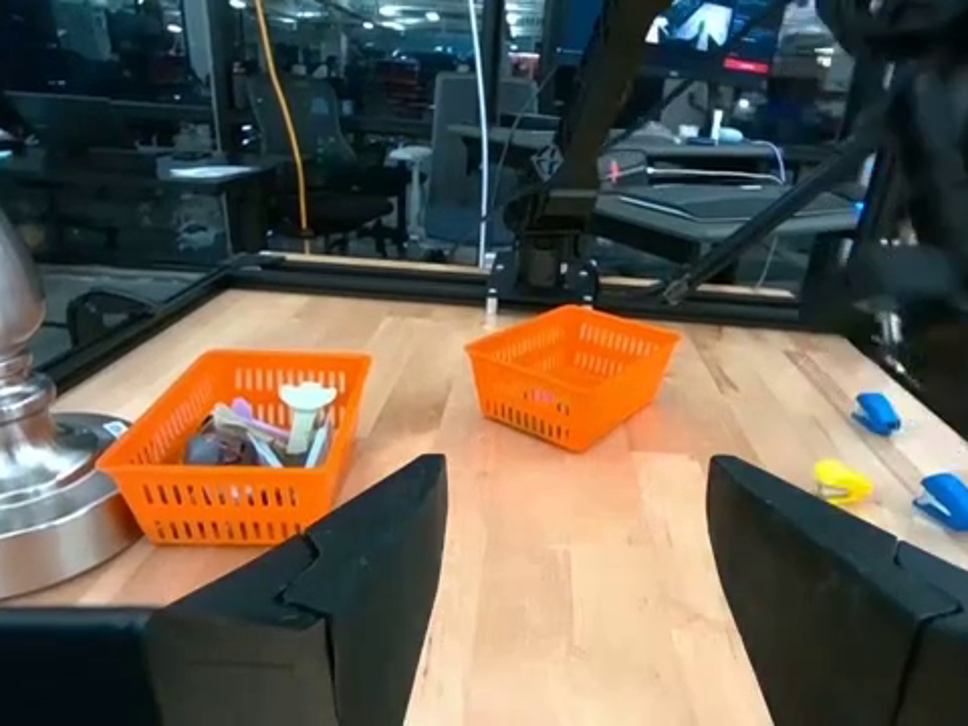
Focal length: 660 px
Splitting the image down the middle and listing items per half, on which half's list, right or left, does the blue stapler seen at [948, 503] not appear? left
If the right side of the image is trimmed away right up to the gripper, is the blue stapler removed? yes
